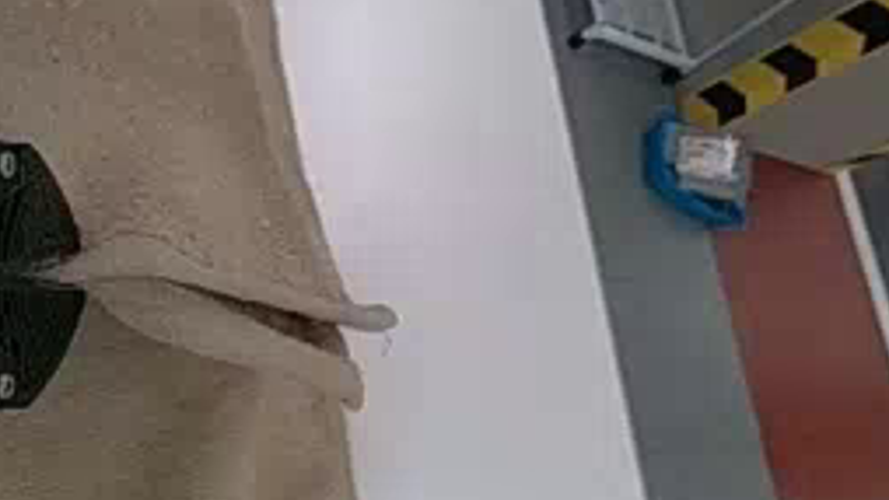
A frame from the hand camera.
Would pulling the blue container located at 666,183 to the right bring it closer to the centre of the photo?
no
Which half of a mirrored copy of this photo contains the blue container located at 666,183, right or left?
left
